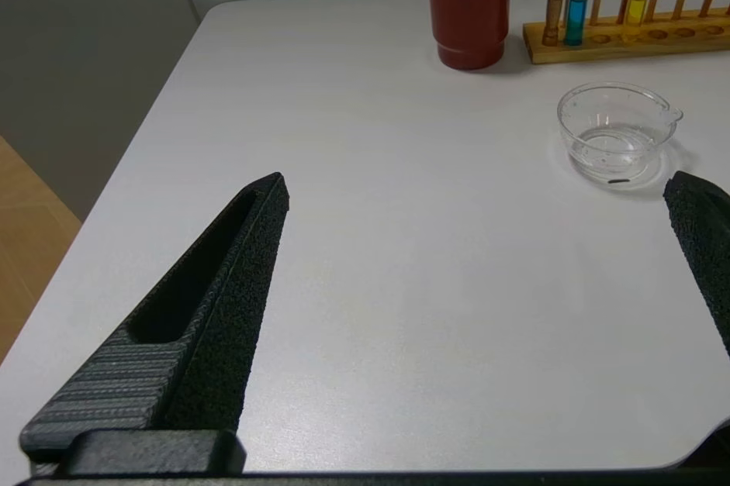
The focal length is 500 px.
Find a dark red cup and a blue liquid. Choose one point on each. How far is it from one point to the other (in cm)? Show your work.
Dark red cup: at (471, 6), depth ≈ 45.7 cm
Blue liquid: at (578, 2), depth ≈ 47.4 cm
Gap in the image plane ≈ 10.4 cm
Depth gap = 47.4 - 45.7 = 1.7 cm
Straight-line distance = √(gap in the image plane² + depth gap²) = √(10.4² + 1.7²) = 10.5 cm
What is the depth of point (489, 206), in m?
0.379
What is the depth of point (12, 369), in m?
0.309
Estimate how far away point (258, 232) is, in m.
0.102
